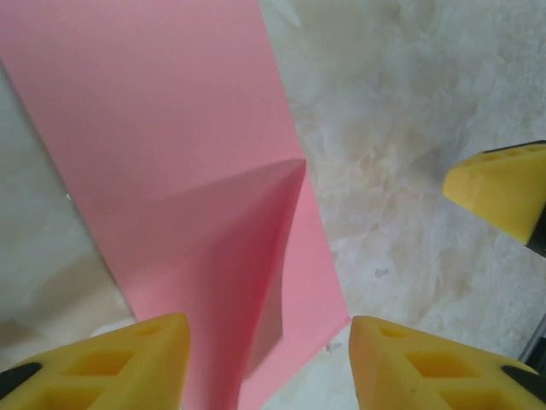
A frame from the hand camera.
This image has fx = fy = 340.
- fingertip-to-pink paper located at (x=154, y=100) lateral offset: left: 40 millimeters
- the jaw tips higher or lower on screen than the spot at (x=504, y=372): higher
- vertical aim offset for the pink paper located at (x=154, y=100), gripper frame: up: 55 millimeters
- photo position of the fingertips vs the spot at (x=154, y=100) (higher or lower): lower
